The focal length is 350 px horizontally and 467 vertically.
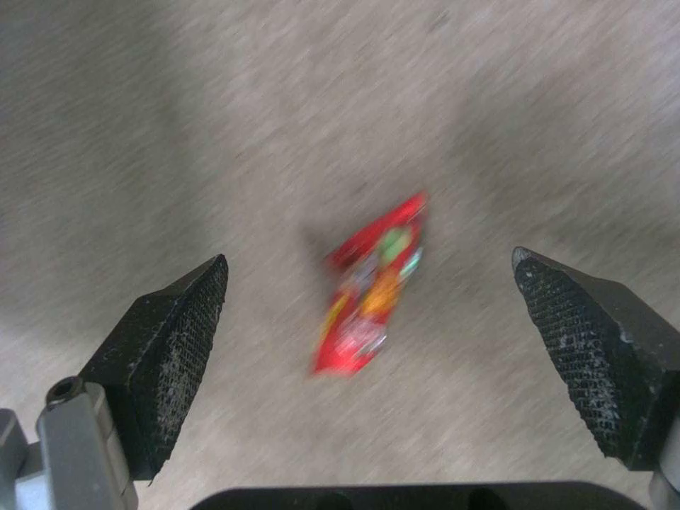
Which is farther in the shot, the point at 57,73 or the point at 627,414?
the point at 57,73

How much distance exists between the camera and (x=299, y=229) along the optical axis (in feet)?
0.61

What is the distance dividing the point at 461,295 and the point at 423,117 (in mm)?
66

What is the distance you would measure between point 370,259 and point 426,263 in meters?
0.03

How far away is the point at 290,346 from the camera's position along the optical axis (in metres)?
0.20

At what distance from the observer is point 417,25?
0.486ft

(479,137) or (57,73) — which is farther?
(57,73)

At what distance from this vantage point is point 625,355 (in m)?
0.07

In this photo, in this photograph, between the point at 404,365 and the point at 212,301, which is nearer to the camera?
the point at 212,301

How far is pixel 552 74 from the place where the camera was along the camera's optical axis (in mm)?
138

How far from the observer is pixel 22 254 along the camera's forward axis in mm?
252

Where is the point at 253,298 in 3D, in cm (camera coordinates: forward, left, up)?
(20.3, 5.2, -1.9)

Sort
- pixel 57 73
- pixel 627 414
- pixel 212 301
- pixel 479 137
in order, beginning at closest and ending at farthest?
pixel 627 414
pixel 212 301
pixel 479 137
pixel 57 73

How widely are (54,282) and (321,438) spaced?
213 millimetres

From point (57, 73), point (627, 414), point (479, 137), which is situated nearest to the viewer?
point (627, 414)

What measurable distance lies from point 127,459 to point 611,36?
0.610 ft

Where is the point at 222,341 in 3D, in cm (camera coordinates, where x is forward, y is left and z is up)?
(21.7, 7.5, -4.1)

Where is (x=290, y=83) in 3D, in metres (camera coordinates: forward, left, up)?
(0.170, 0.026, 0.063)

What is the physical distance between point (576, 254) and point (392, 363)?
0.09 meters

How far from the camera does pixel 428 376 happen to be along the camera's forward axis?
181 mm

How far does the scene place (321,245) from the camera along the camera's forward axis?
183mm

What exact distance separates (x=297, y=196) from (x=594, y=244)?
0.14m

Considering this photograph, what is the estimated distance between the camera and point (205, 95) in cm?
18.4
